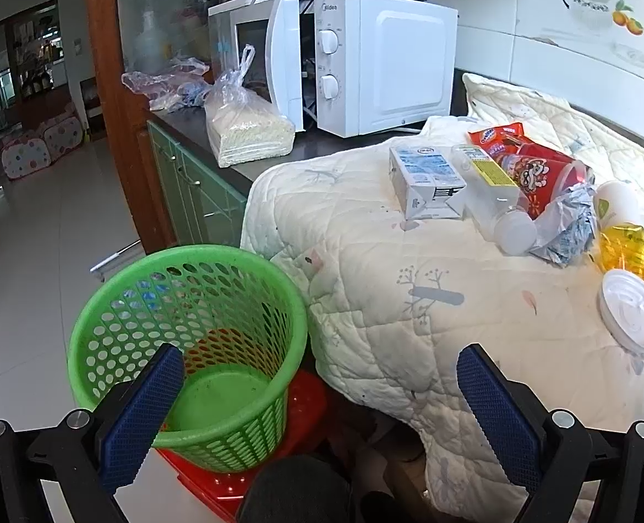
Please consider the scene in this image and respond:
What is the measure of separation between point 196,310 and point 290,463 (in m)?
0.256

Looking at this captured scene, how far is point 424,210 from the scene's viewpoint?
0.336m

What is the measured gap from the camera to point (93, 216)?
1828 mm

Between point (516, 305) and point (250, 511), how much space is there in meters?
0.301

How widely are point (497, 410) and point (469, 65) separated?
0.756 meters

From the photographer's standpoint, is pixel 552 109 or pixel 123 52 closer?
pixel 552 109

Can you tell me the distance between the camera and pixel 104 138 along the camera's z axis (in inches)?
126.42

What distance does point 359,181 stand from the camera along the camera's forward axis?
40.7 centimetres

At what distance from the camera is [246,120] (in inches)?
17.99

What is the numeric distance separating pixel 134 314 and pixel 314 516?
0.332 metres

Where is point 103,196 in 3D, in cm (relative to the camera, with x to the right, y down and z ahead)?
(-156.2, -45.1, 203.3)

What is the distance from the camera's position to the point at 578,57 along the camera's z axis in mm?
403

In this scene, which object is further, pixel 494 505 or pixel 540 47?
pixel 540 47

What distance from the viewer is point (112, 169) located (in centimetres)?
242.5

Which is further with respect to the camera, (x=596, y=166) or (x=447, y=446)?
(x=596, y=166)

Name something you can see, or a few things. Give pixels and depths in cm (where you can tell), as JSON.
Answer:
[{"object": "green mesh basket", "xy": [191, 353]}, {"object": "white microwave", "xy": [373, 61], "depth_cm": 45.3}, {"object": "red stool", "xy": [257, 468]}]

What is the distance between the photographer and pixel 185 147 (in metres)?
0.662

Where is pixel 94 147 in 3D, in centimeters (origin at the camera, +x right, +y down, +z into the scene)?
(-251.4, -123.3, 297.4)
